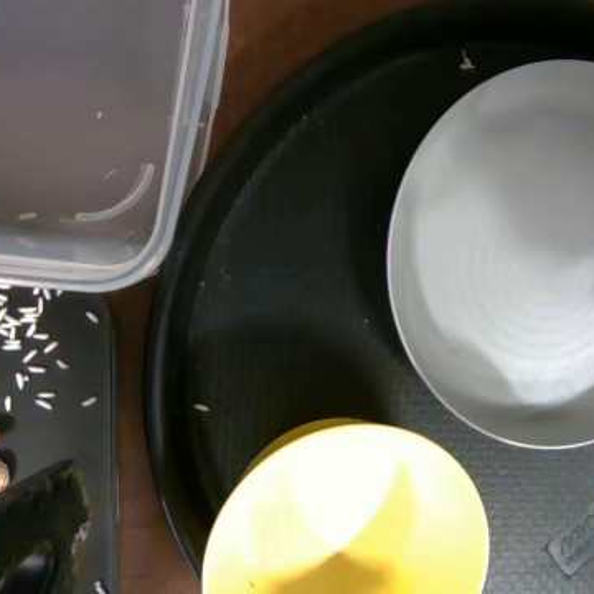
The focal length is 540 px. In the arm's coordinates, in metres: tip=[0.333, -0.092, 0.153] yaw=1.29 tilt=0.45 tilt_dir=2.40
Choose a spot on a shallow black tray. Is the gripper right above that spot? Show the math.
Shallow black tray: at (274, 344)
Where the gripper would land: (275, 350)
Gap right in the image ≈ 0.000 m
Gap up in the image ≈ 0.003 m
Image right, in the arm's axes = (cos(yaw), sin(yaw)) = (cos(1.29), sin(1.29)) = (0.277, 0.961)
Image up, in the arm's axes = (-sin(yaw), cos(yaw)) = (-0.961, 0.277)
Move = gap right × image right + gap up × image up = 0.000 × (0.277, 0.961) + 0.003 × (-0.961, 0.277) = (-0.003, 0.001) m
Target = tip + move = (0.333, -0.092) + (-0.003, 0.001) = (0.330, -0.091) m
Length of the move = √((-0.003)² + 0.001²) = 0.003 m
Lined up (within 0.02 m)? 0.003 < 0.02, so yes
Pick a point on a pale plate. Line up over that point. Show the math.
Pale plate: at (545, 266)
Where the gripper would land: (275, 350)
Gap right in the image ≈ 0.139 m
Gap up in the image ≈ 0.042 m
Image right, in the arm's axes = (cos(yaw), sin(yaw)) = (cos(1.29), sin(1.29)) = (0.277, 0.961)
Image up, in the arm's axes = (-sin(yaw), cos(yaw)) = (-0.961, 0.277)
Move = gap right × image right + gap up × image up = 0.139 × (0.277, 0.961) + 0.042 × (-0.961, 0.277) = (-0.002, 0.145) m
Target = tip + move = (0.333, -0.092) + (-0.002, 0.145) = (0.331, 0.053) m
Length of the move = √((-0.002)² + 0.145²) = 0.145 m
Lined up before the move (within 0.02 m)? 0.145 ≥ 0.02, so no
